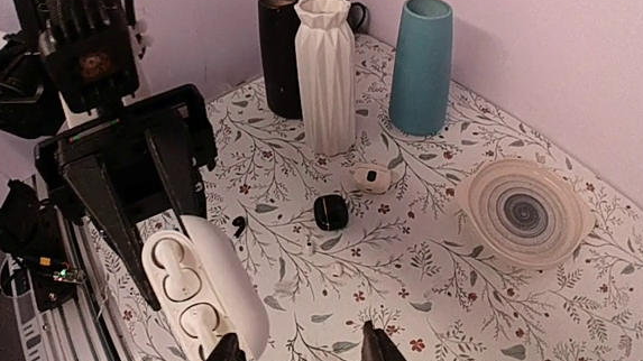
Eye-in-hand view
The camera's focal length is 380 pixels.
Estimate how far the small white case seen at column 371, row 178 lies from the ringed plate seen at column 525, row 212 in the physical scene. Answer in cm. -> 23.2 centimeters.
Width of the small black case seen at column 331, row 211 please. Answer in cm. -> 4.6 centimeters.
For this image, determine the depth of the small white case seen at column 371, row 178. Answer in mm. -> 536 millimeters.
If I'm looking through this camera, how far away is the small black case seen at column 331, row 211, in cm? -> 50.1 centimeters.
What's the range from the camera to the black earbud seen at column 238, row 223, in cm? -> 52.3 centimeters.
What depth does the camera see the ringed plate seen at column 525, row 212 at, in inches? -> 18.6 inches.
